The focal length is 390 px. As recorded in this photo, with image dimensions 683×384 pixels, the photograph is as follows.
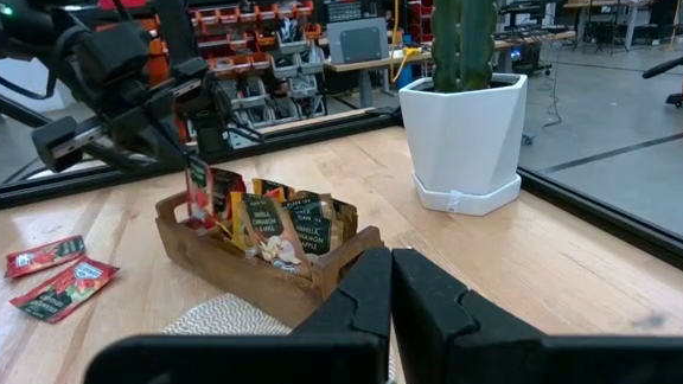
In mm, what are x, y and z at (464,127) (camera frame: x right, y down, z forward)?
(128, -67, 398)

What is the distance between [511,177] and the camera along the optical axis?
44.8cm

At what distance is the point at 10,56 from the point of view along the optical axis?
340 mm

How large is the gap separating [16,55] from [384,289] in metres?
0.421

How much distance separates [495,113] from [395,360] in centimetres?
26.1

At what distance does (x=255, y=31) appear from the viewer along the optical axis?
2125 mm

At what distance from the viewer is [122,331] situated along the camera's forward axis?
33.5 centimetres

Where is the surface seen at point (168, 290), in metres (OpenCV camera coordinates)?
(-0.169, 0.097, 0.380)

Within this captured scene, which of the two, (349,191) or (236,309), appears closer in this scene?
(236,309)

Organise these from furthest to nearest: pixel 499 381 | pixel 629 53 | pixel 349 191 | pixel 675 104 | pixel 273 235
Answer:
pixel 629 53
pixel 675 104
pixel 349 191
pixel 273 235
pixel 499 381

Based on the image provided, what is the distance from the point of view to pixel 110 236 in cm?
49.7

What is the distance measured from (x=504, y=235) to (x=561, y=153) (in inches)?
107.43

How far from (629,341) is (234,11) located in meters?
2.335

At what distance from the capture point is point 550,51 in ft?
16.276

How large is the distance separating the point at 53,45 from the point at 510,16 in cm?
449.7

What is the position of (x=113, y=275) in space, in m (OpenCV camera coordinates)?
(-0.243, 0.089, 0.412)

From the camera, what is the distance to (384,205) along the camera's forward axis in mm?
490

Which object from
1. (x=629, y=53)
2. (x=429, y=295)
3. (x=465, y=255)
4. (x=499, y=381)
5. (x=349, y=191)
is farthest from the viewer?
(x=629, y=53)

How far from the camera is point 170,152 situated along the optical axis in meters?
0.396

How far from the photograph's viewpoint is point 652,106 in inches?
136.08

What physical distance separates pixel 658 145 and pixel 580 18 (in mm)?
2491

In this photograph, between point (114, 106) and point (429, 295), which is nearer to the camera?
point (429, 295)

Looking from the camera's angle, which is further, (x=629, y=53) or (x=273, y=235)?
(x=629, y=53)
